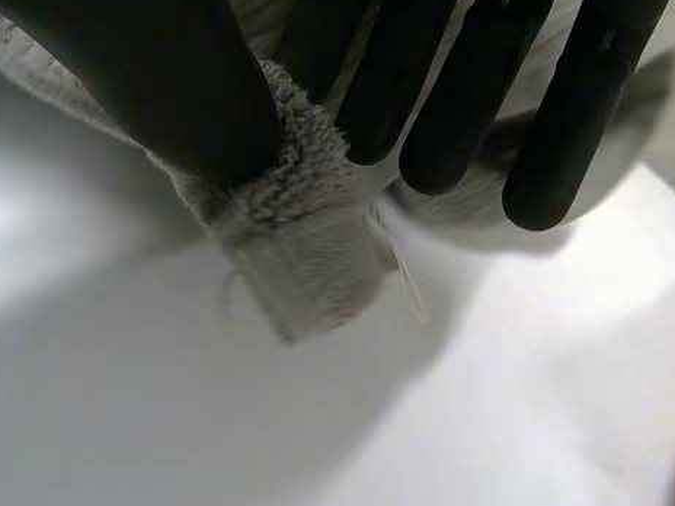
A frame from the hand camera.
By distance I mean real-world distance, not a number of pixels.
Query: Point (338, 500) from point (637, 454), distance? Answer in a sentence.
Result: The vector from point (338, 500) to point (637, 454) has a length of 117mm.
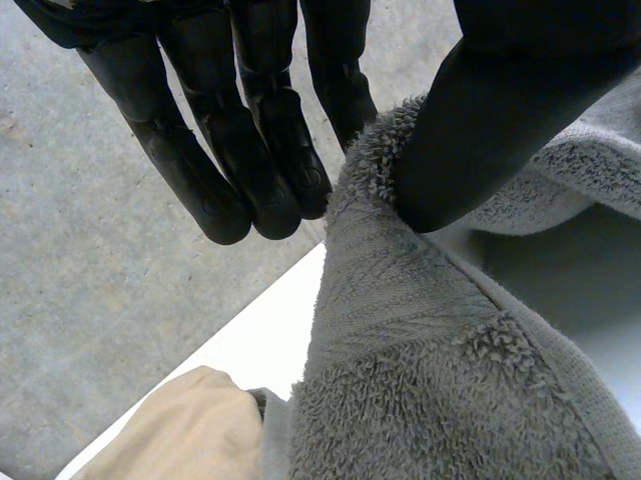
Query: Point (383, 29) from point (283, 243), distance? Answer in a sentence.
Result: The vector from point (383, 29) to point (283, 243) has a length of 429mm.
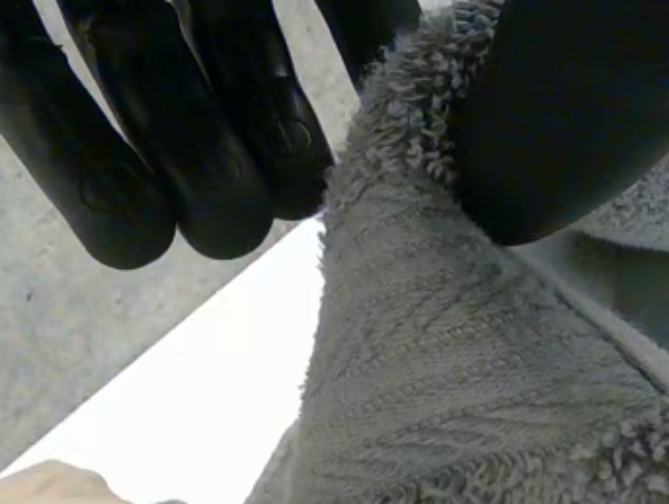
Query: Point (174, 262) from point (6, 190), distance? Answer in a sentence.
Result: The vector from point (174, 262) to point (6, 190) has a length of 148mm.
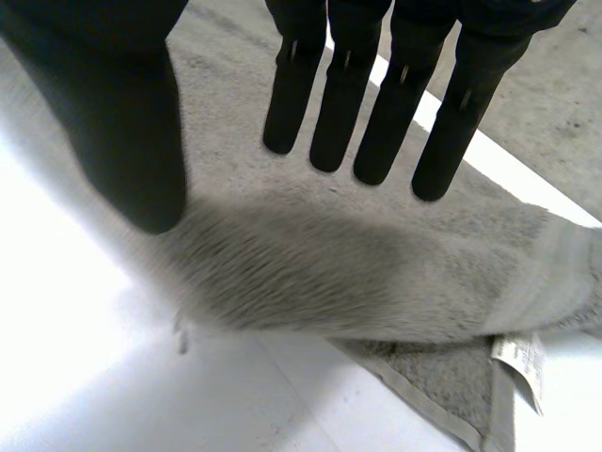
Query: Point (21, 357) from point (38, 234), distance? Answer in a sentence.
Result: The vector from point (21, 357) to point (38, 234) has a length of 53mm.
